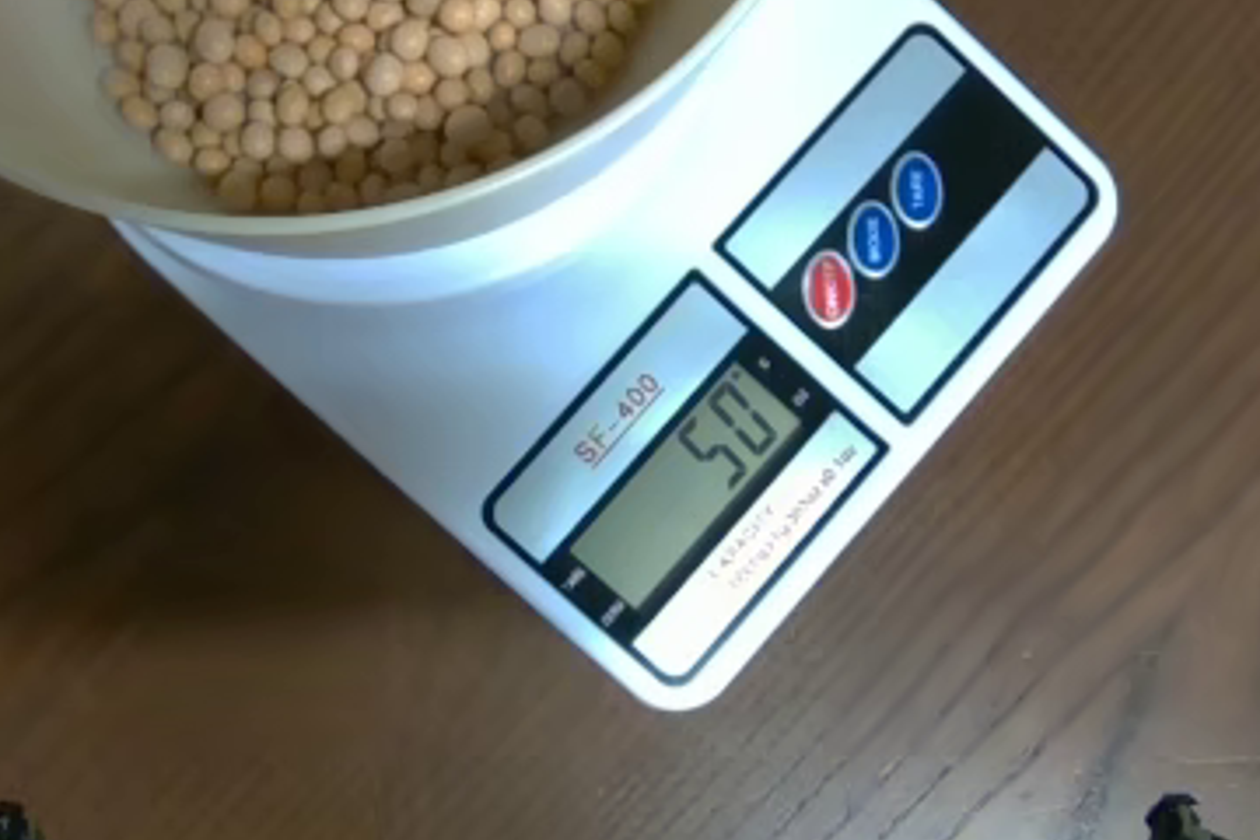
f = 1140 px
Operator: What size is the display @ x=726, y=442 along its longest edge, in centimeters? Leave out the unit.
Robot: 5
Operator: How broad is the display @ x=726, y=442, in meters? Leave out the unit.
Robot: 0.02
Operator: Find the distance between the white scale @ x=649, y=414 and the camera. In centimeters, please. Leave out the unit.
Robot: 24
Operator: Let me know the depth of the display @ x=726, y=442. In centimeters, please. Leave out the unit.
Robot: 24
